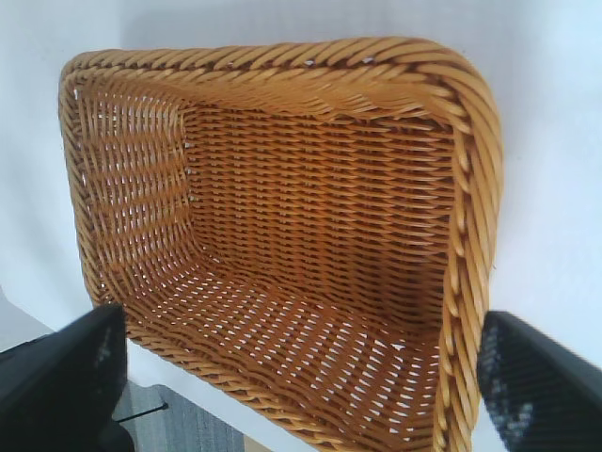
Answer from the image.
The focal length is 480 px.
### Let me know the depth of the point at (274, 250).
The camera is 0.334 m from the point at (274, 250).

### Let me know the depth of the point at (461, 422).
The camera is 0.172 m from the point at (461, 422).

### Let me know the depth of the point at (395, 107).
The camera is 0.241 m from the point at (395, 107).

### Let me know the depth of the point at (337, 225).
The camera is 0.296 m from the point at (337, 225).

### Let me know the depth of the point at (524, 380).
The camera is 0.101 m from the point at (524, 380).

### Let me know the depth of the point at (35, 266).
The camera is 0.580 m from the point at (35, 266).

